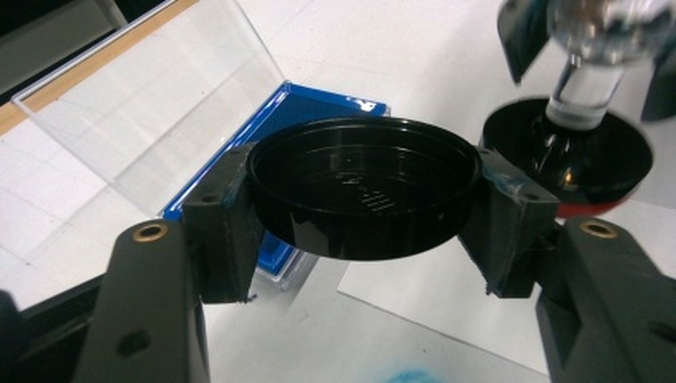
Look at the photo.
How much farther into the scene does the point at 241,110 lie than the point at 161,114? Measure in centimeters. Return JSON.

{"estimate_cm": 4.2}

From this vantage point, how far off is the point at 252,74? Measure in centimeters. Return JSON.

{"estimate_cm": 24.4}

Camera distance of the point at 396,216? Measure in centimeters. Return JSON.

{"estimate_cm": 5.6}

what is distance of the point at 220,225 to the camera
Measure in centimeters. Return JSON.

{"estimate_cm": 6.6}

Measure the straight-line distance from the point at 544,233 to the point at 252,74. Measure in centimeters. Return JSON.

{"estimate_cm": 22.5}

